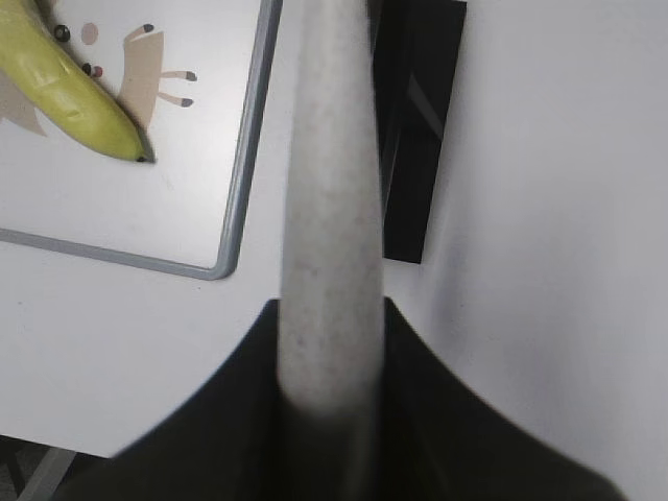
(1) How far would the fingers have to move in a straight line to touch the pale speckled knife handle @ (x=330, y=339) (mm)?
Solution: 43 millimeters
